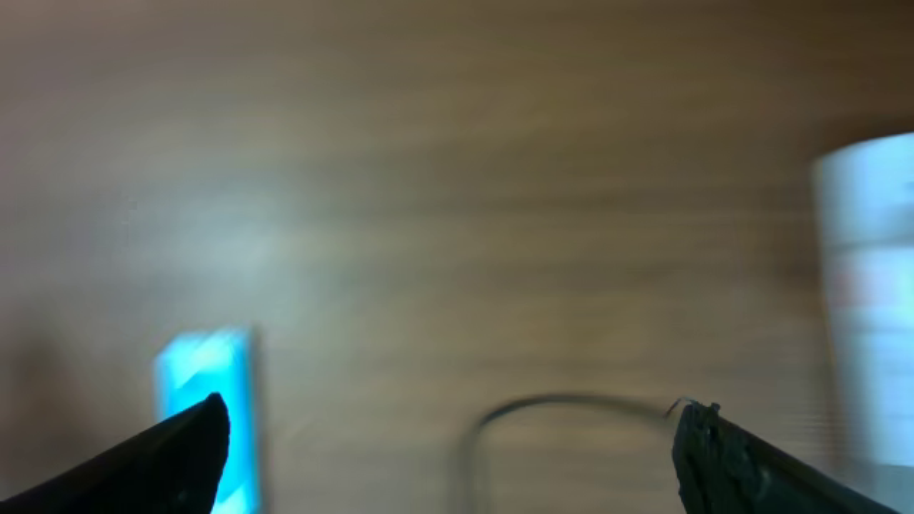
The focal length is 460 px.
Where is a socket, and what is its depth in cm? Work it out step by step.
Position in the image: (864, 286)
Endpoints: (866, 142), (866, 459)
Size in pixels = 459 - 142 = 317 px
Physical size ≈ 17.7 cm
Depth = focal length · physical size / size in pixels = 460 · 17.7 / 317 = 25.7 cm
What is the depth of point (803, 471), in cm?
6.6
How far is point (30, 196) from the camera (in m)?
0.382
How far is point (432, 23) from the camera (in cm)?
33.3
